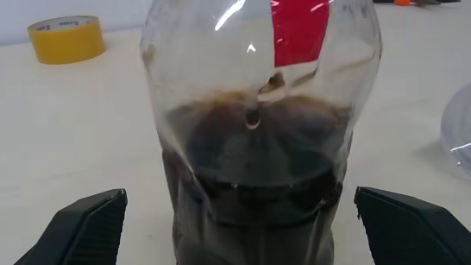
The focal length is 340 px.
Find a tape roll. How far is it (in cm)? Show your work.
Location: (69, 40)
Edges: (33, 46), (101, 33)
Size in the image = √((101 - 33)² + (46 - 33)²) = 69 px
Real size ≈ 8.6 cm
Distance = focal length · real size / size in the image = 340 · 8.6 / 69 = 42.4 cm
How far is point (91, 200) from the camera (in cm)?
8.6
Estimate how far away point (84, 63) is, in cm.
43.1
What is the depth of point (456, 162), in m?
0.206
